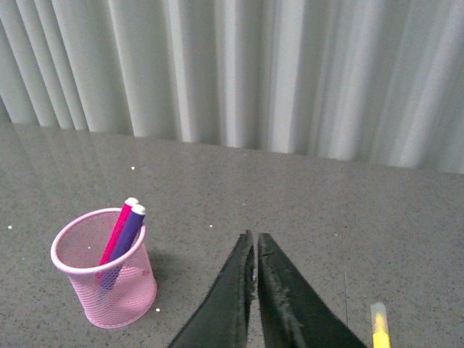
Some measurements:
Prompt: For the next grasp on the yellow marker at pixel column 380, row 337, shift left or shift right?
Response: right

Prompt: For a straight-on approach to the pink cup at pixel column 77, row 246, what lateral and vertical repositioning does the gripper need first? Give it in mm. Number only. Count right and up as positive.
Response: -170, -144

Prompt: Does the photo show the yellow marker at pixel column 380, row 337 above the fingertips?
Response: Nope

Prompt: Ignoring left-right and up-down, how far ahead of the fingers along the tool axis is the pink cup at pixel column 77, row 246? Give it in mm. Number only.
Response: 147

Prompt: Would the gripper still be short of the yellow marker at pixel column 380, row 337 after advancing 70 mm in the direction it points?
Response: Yep

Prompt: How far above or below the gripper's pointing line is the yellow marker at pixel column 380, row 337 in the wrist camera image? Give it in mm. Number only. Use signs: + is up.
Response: -206

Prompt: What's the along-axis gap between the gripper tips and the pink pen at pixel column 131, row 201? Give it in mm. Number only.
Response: 169

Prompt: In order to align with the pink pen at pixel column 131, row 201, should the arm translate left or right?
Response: left

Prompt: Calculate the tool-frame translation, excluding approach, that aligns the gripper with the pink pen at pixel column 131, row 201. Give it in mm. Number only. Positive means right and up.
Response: -112, -100

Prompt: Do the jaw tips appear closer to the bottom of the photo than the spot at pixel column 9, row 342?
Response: Nope

